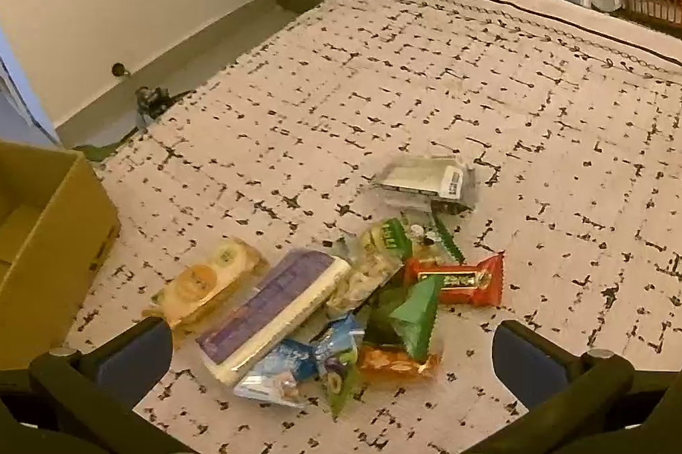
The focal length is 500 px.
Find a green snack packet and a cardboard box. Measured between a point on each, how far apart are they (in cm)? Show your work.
Green snack packet: pixel (411, 320), depth ≈ 27.6 cm
Cardboard box: pixel (9, 281), depth ≈ 28.8 cm
Gap across the image ≈ 26.5 cm
Depth gap = 28.8 - 27.6 = 1.2 cm
Straight-line distance = √(gap across the image² + depth gap²) = √(26.5² + 1.2²) = 26.5 cm
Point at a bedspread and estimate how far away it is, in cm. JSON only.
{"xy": [626, 163], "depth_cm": 36.1}
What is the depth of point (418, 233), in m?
0.34
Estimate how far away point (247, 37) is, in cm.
157.6
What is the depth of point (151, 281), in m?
0.38
